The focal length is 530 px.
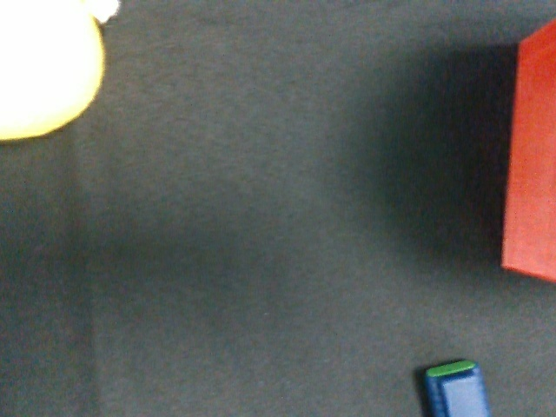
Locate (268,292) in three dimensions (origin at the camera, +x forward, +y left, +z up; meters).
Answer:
(0.240, 0.005, -0.038)

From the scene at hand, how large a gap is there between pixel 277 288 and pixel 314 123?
0.252 feet

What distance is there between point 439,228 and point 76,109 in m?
0.164

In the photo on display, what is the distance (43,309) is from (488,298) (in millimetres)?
201

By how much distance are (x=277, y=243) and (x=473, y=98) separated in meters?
0.109

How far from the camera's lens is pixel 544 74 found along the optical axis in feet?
0.698

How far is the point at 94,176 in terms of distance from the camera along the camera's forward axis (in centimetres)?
24.0

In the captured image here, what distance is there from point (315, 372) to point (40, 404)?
0.125m

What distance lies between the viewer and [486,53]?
0.237 meters

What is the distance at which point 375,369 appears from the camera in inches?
9.42

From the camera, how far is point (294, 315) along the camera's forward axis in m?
0.240

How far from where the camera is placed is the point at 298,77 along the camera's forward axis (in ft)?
0.783

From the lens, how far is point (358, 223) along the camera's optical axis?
0.784 ft

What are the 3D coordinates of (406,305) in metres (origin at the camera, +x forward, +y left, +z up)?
(0.239, -0.057, -0.043)

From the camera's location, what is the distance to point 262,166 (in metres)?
0.239

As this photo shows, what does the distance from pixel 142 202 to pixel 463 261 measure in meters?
0.147

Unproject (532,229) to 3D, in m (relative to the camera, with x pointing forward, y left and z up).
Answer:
(0.212, -0.100, -0.008)

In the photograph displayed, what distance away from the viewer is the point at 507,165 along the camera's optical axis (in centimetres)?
23.7
